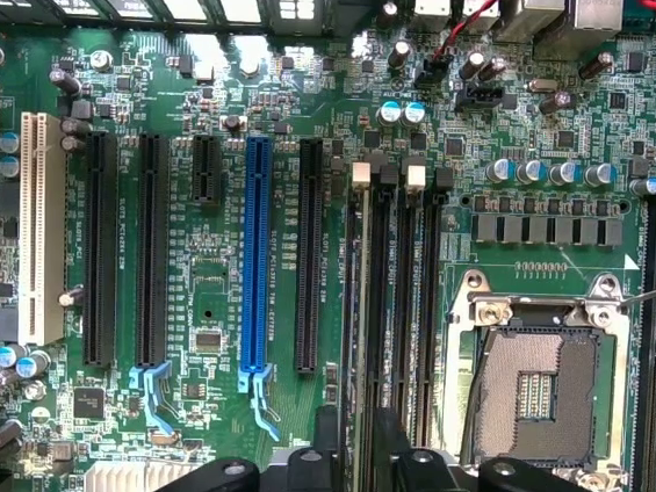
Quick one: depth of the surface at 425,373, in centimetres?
18.5 cm or so.

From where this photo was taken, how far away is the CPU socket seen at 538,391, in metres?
The camera is 0.188 m from the CPU socket seen at 538,391.

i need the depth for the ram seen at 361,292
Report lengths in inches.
Close to 7.1 in.

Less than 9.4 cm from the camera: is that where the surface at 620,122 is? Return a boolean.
False

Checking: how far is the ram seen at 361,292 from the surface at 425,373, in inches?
Approximately 1.7 in.

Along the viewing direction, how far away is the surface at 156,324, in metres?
Maybe 0.179 m.

